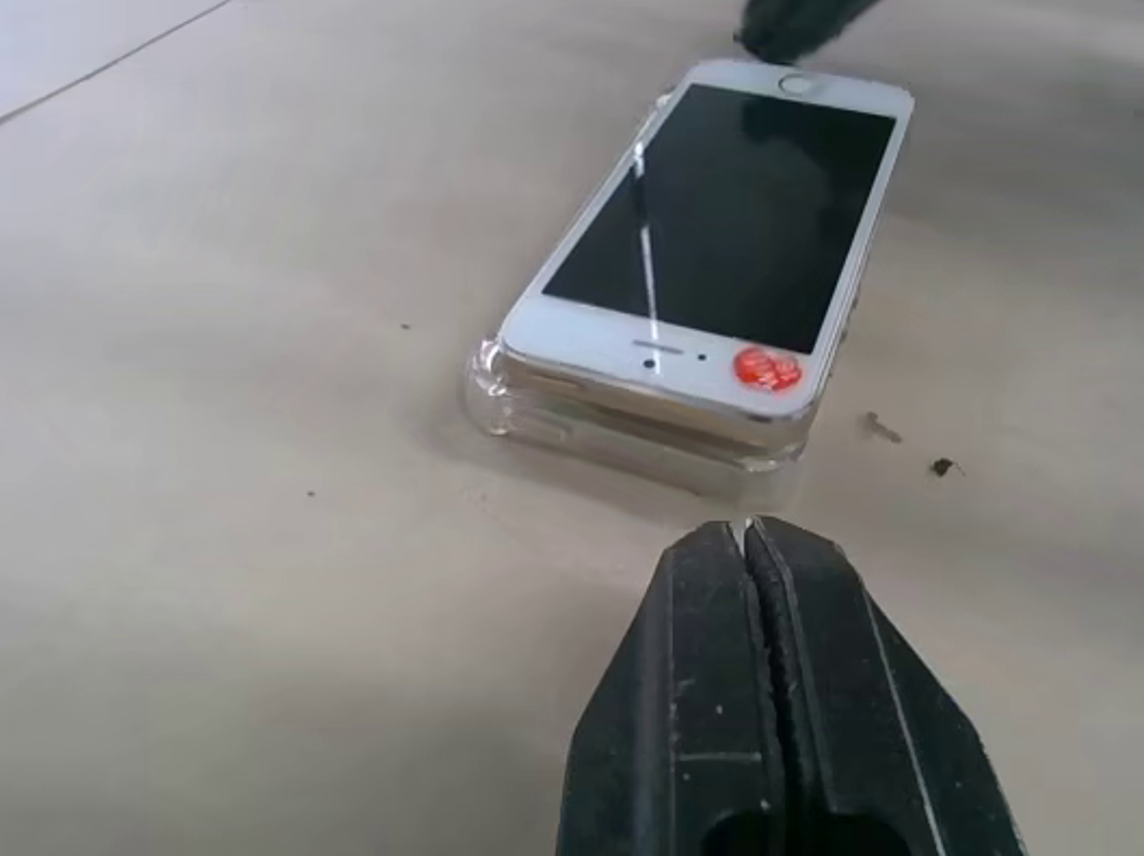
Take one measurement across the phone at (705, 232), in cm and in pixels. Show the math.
Real span ~ 5.6 cm
Opposite edges: (591, 198), (858, 279)
Apparent span = sqrt((858 - 591)**2 + (279 - 198)**2) = 279 px
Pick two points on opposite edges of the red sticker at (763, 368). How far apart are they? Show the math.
Real span ~ 1.1 cm
Opposite edges: (733, 361), (798, 378)
Apparent span = sqrt((798 - 733)**2 + (378 - 361)**2) = 67 px
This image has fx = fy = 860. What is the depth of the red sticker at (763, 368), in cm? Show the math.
Depth = focal length * real span / apparent span = 860 * 1.1 / 67 = 14.1 cm
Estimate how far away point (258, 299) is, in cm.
15.7
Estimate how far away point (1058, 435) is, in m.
0.152
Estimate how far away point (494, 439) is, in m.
0.140
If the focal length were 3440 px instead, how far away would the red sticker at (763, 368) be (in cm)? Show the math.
Depth = focal length * real span / apparent span = 3440 * 1.1 / 67 = 56.5 cm
